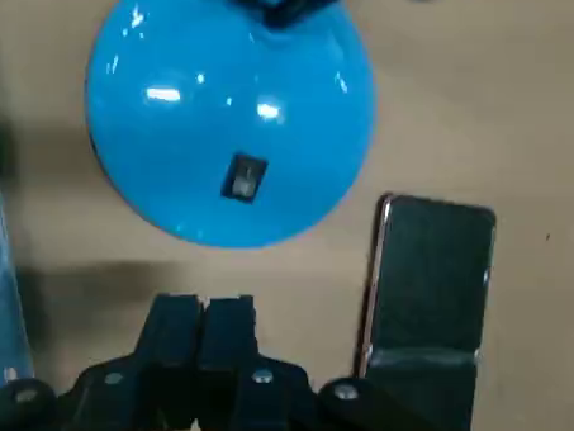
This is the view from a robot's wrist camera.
How wide should I open the fingers to get around the small dark switch? Answer: The small dark switch: about 1.5 centimeters.
Which has the lower depth value, the small dark switch or the black phone? Answer: The small dark switch is closer to the camera.
